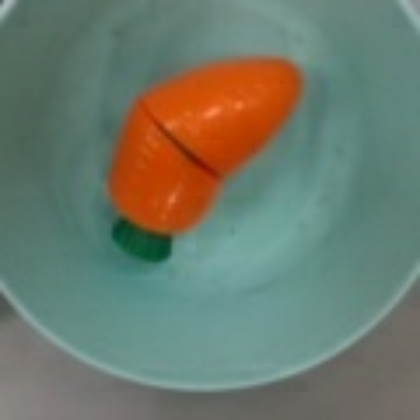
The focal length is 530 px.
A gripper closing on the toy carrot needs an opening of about 0.033 metres.
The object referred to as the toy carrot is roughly 0.060 metres long.
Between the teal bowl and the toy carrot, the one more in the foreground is the toy carrot.
